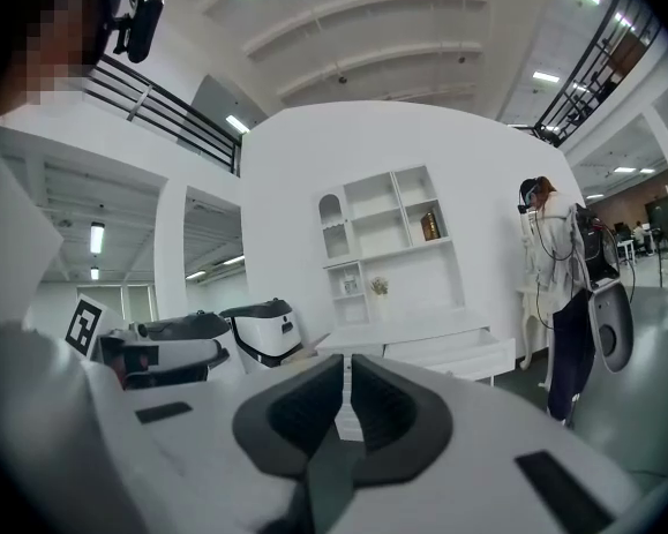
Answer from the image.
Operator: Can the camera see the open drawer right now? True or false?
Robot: true
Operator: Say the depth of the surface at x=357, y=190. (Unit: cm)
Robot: 136 cm
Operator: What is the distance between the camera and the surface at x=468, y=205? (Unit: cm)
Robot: 111 cm
